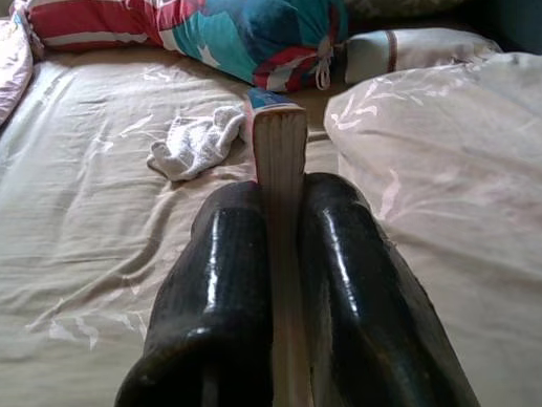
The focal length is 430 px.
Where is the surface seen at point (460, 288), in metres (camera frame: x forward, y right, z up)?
(0.340, 0.153, -0.069)

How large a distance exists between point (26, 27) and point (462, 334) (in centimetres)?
113.5

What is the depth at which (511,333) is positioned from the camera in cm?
30.4

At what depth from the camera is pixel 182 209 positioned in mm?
599

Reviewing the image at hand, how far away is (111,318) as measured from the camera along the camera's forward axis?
47.1 cm

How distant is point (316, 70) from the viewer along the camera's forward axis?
2.376 feet

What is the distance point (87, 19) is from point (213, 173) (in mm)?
598

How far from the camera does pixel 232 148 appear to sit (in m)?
0.680

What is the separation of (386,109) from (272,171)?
0.491 meters

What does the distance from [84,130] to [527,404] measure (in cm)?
77.4

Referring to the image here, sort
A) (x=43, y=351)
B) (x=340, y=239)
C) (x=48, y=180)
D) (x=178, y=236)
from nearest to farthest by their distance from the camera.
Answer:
(x=340, y=239) → (x=43, y=351) → (x=178, y=236) → (x=48, y=180)

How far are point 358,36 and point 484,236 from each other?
1.792 ft

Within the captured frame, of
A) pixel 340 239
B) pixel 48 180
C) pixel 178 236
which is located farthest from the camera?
pixel 48 180

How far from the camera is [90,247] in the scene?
560mm

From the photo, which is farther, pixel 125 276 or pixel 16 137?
pixel 16 137

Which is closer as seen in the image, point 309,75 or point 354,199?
point 354,199

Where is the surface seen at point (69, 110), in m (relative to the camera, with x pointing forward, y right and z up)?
(0.832, -0.410, 0.188)

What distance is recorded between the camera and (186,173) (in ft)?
2.087

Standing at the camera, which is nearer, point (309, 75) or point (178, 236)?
point (178, 236)

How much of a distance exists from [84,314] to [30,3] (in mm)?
865

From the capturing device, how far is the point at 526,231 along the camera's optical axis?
357 mm

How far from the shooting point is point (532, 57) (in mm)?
555

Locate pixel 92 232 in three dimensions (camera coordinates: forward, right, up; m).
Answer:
(0.583, -0.254, -0.041)
